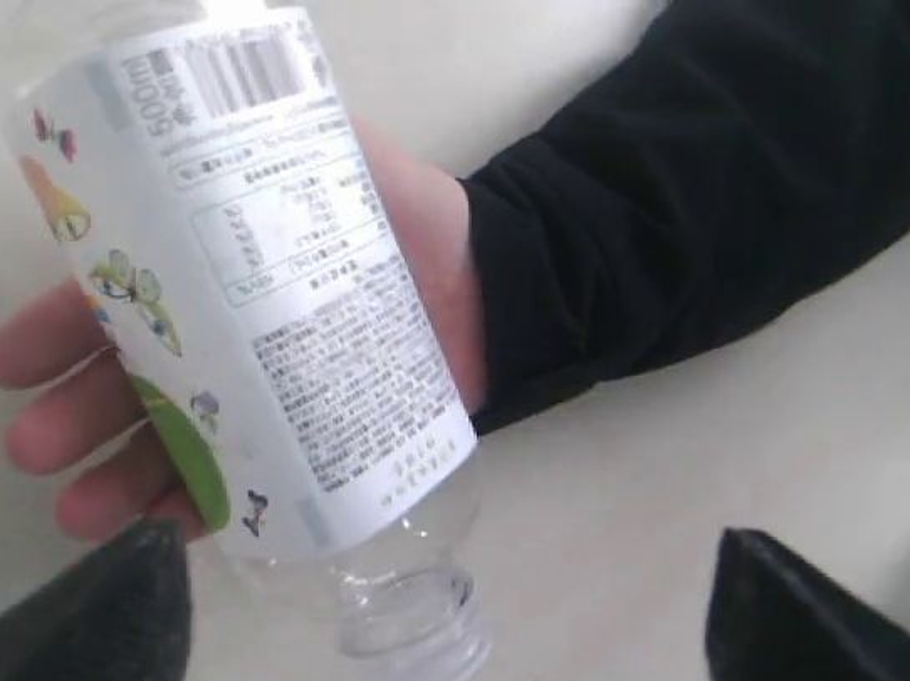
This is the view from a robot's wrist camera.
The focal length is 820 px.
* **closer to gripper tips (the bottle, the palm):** the bottle
